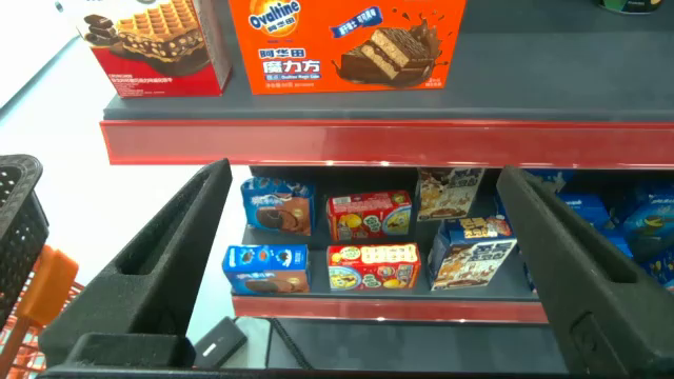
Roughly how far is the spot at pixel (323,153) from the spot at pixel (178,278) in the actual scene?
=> approx 17.4 cm
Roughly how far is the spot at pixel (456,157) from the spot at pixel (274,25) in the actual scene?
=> approx 15.6 cm
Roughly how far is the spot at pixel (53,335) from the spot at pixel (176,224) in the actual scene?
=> approx 3.7 cm
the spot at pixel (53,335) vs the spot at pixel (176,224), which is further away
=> The farther one is the spot at pixel (176,224).
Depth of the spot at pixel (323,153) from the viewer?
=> It's roughly 25.0 cm from the lens.
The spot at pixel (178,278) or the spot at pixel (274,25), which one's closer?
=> Closer: the spot at pixel (178,278)
